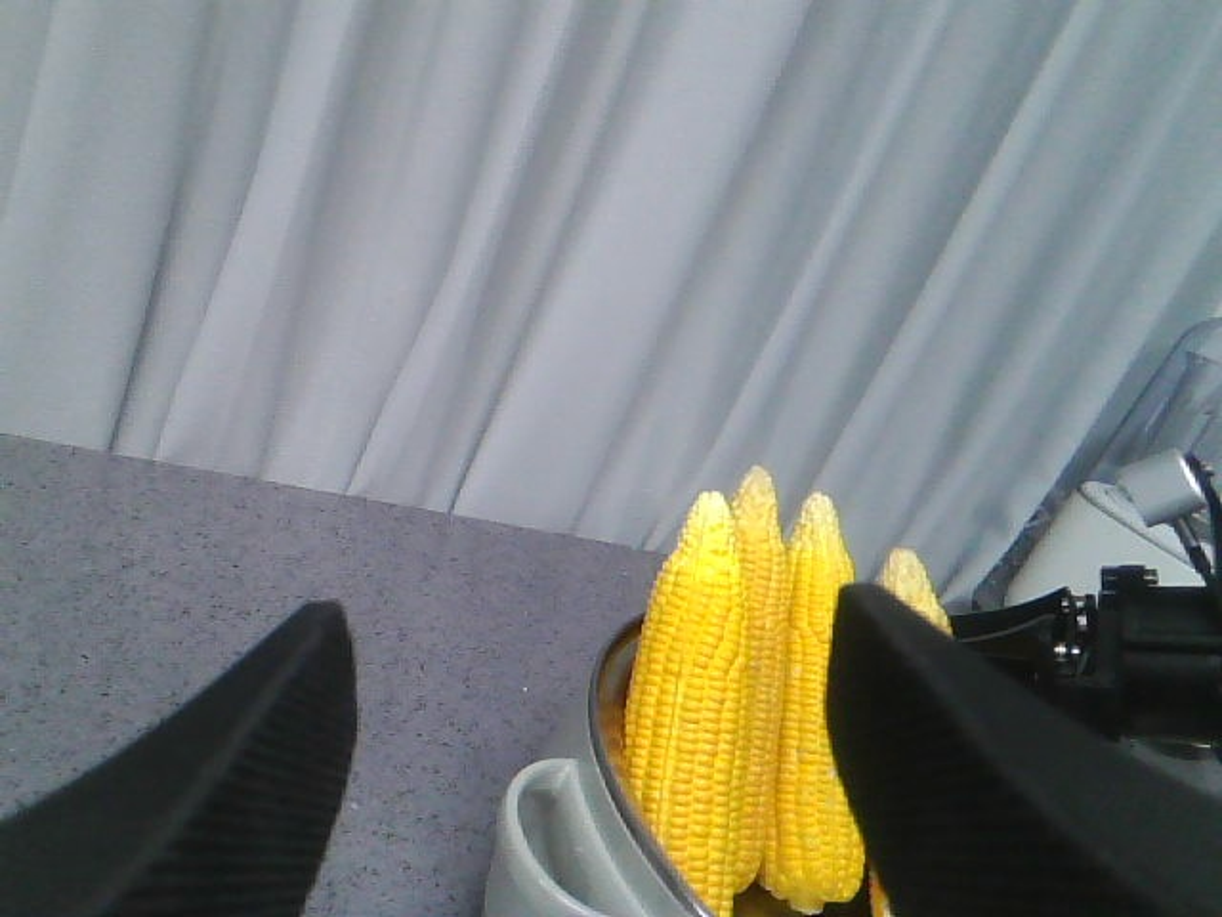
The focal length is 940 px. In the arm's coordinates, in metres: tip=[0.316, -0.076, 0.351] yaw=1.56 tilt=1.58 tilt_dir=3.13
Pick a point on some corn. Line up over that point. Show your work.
Corn: at (695, 728)
Going straight down, the gripper lands: below the image
Error right in the image: about 0.100 m
Error up in the image: about 0.185 m
Image right, in the arm's axes = (cos(yaw), sin(yaw)) = (cos(1.56), sin(1.56)) = (0.011, 1.000)
Image up, in the arm's axes = (-sin(yaw), cos(yaw)) = (-1.000, 0.011)
Move = error right * image right + error up * image up = 0.100 * (0.011, 1.000) + 0.185 * (-1.000, 0.011) = (-0.184, 0.102) m
New position = tip + move = (0.316, -0.076) + (-0.184, 0.102) = (0.132, 0.026) m
Length of the move = sqrt((-0.184)^2 + 0.102^2) = 0.210 m
Already lined up (within 0.02 m)? 0.210 >= 0.02, so no
